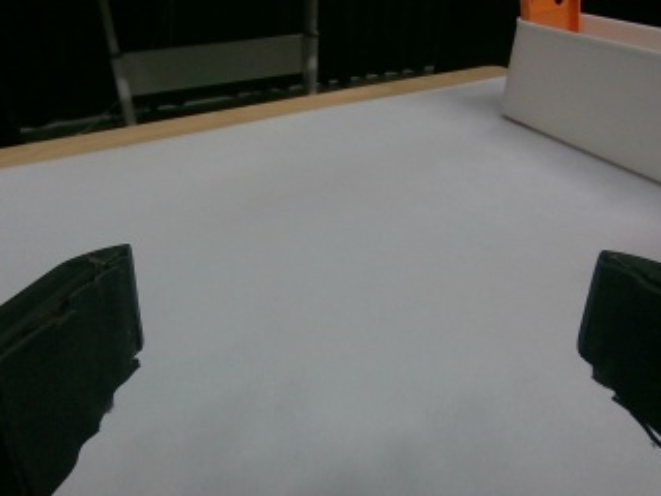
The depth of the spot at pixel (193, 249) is 28.1 centimetres.
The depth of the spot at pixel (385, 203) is 33.5 centimetres.
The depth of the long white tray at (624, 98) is 37.4 centimetres.
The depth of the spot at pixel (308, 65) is 184.5 centimetres.
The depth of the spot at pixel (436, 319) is 24.3 centimetres.
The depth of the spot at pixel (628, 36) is 43.9 centimetres.
